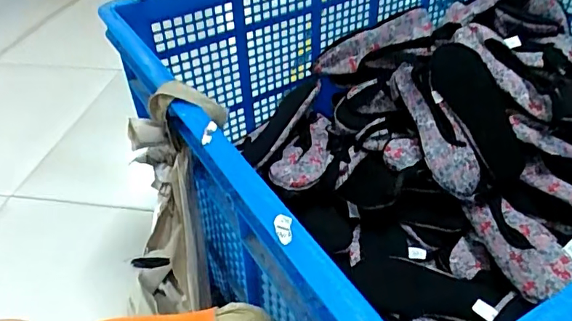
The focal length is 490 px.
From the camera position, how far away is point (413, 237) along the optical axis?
2.844ft

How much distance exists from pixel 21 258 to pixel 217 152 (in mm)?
1000

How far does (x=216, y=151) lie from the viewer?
1.387 feet

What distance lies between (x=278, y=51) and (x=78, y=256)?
701mm

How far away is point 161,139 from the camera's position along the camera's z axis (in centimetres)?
51.3

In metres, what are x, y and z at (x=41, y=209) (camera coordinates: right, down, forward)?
(-0.566, 0.114, 1.156)

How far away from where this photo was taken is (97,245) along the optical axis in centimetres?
116.3

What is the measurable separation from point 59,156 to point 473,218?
40.79 inches

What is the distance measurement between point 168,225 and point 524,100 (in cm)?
63.5

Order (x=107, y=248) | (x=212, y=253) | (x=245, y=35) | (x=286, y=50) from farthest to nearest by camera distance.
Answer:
(x=107, y=248) > (x=286, y=50) > (x=245, y=35) > (x=212, y=253)

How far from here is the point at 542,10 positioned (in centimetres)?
121.5

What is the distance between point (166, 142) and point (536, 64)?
2.365ft

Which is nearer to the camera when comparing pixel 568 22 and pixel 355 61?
pixel 355 61

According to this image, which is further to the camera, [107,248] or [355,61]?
[107,248]

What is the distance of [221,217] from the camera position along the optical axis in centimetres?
56.8

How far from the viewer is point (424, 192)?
858mm

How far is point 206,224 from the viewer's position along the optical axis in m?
0.615

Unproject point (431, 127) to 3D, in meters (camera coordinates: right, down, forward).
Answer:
(0.247, -0.056, 0.838)

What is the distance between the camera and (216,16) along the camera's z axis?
756 mm

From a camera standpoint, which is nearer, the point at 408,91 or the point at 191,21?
the point at 191,21

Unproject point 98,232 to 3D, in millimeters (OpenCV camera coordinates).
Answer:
(-434, 166, 1152)

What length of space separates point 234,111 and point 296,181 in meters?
0.193

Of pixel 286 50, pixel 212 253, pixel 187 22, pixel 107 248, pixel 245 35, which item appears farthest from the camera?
pixel 107 248
